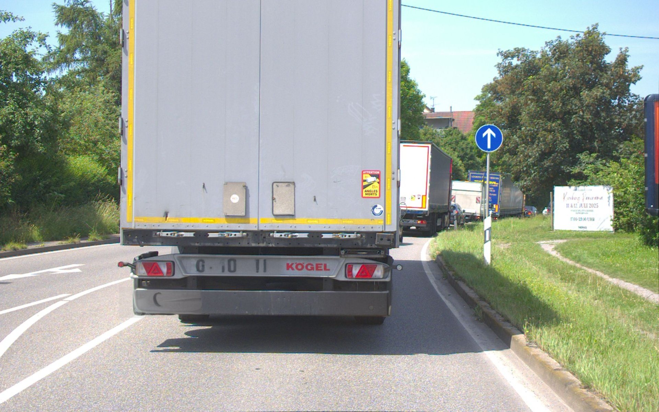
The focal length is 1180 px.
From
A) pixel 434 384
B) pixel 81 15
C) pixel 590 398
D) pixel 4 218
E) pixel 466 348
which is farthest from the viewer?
pixel 81 15

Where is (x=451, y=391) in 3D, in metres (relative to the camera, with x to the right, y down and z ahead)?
(0.95, 1.44, 9.00)

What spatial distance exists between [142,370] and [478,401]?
305 cm

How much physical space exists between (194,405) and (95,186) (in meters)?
30.7

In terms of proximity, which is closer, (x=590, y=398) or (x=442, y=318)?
(x=590, y=398)

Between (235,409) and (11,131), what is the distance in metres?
24.6

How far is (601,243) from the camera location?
38.0m

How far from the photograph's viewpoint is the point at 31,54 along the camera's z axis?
3184 centimetres

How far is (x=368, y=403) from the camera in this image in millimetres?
8491

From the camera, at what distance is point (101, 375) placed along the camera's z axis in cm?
967

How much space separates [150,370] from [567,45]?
44.8 m

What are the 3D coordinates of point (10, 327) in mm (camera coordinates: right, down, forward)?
(-3459, 1361, 12845)

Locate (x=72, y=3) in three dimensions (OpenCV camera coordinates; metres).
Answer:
(-12.28, -9.49, 56.66)

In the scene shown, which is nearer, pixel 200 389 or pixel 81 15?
pixel 200 389

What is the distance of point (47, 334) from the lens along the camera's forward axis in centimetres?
1241

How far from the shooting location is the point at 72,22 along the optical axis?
184 feet

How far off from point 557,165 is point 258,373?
136ft

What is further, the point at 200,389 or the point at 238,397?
the point at 200,389

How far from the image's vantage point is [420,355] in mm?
11028

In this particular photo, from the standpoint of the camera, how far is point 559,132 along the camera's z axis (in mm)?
52742

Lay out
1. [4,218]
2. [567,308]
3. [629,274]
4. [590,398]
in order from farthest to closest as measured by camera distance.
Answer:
[4,218]
[629,274]
[567,308]
[590,398]

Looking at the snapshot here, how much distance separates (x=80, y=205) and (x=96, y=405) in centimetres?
2919

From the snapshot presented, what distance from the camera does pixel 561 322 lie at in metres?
12.1
